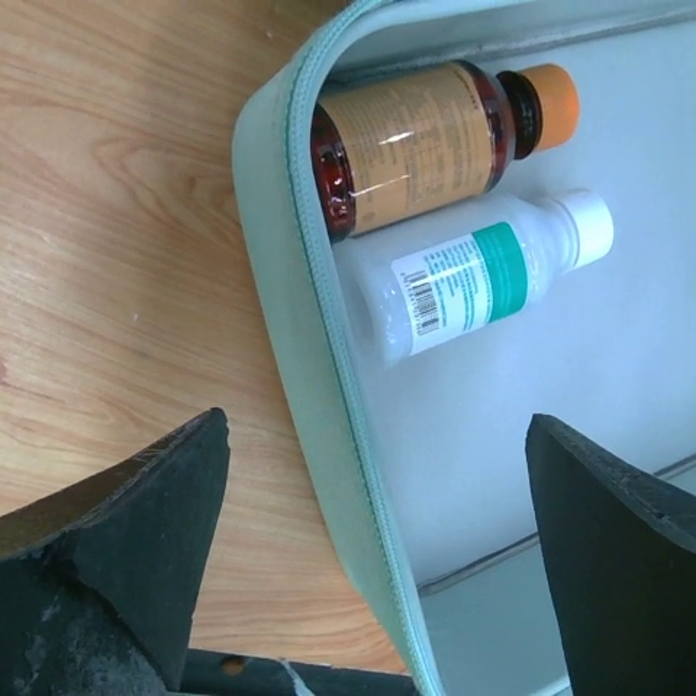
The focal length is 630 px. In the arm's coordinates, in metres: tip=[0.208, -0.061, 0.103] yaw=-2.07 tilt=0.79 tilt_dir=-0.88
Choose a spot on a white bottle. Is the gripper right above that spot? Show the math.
White bottle: at (450, 268)
Going straight down, the gripper lands at: (357, 412)
Offset right in the picture ≈ 0.041 m
Offset up in the picture ≈ 0.036 m
Picture right, in the arm's axes = (cos(yaw), sin(yaw)) = (cos(-2.07), sin(-2.07)) = (-0.479, -0.878)
Picture up, in the arm's axes = (-sin(yaw), cos(yaw)) = (0.878, -0.479)
Move = offset right × picture right + offset up × picture up = 0.041 × (-0.479, -0.878) + 0.036 × (0.878, -0.479) = (0.012, -0.053) m
New position = tip + move = (0.208, -0.061) + (0.012, -0.053) = (0.220, -0.114) m
Distance to move = √(0.012² + (-0.053)²) = 0.054 m
Lined up (within 0.02 m)? 0.054 ≥ 0.02, so no
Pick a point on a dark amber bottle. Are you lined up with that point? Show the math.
Dark amber bottle: at (419, 137)
Going straight down, the gripper lands at: (357, 412)
Offset right in the picture ≈ 0.028 m
Offset up in the picture ≈ 0.074 m
Picture right, in the arm's axes = (cos(yaw), sin(yaw)) = (cos(-2.07), sin(-2.07)) = (-0.479, -0.878)
Picture up, in the arm's axes = (-sin(yaw), cos(yaw)) = (0.878, -0.479)
Move = offset right × picture right + offset up × picture up = 0.028 × (-0.479, -0.878) + 0.074 × (0.878, -0.479) = (0.052, -0.060) m
New position = tip + move = (0.208, -0.061) + (0.052, -0.060) = (0.260, -0.121) m
Distance to move = √(0.052² + (-0.060)²) = 0.079 m
Lined up (within 0.02 m)? 0.079 ≥ 0.02, so no
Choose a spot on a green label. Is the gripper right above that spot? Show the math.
Green label: at (496, 242)
Going straight down, the gripper lands at: (357, 412)
Offset right in the picture ≈ 0.058 m
Offset up in the picture ≈ 0.044 m
Picture right, in the arm's axes = (cos(yaw), sin(yaw)) = (cos(-2.07), sin(-2.07)) = (-0.479, -0.878)
Picture up, in the arm's axes = (-sin(yaw), cos(yaw)) = (0.878, -0.479)
Move = offset right × picture right + offset up × picture up = 0.058 × (-0.479, -0.878) + 0.044 × (0.878, -0.479) = (0.011, -0.072) m
New position = tip + move = (0.208, -0.061) + (0.011, -0.072) = (0.219, -0.133) m
Distance to move = √(0.011² + (-0.072)²) = 0.073 m
Lined up (within 0.02 m)? 0.073 ≥ 0.02, so no
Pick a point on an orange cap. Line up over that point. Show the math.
Orange cap: at (553, 83)
Going straight down, the gripper lands at: (357, 412)
Offset right in the picture ≈ 0.082 m
Offset up in the picture ≈ 0.097 m
Picture right, in the arm's axes = (cos(yaw), sin(yaw)) = (cos(-2.07), sin(-2.07)) = (-0.479, -0.878)
Picture up, in the arm's axes = (-sin(yaw), cos(yaw)) = (0.878, -0.479)
Move = offset right × picture right + offset up × picture up = 0.082 × (-0.479, -0.878) + 0.097 × (0.878, -0.479) = (0.046, -0.118) m
New position = tip + move = (0.208, -0.061) + (0.046, -0.118) = (0.254, -0.179) m
Distance to move = √(0.046² + (-0.118)²) = 0.127 m
Lined up already (within 0.02 m)? 0.127 ≥ 0.02, so no
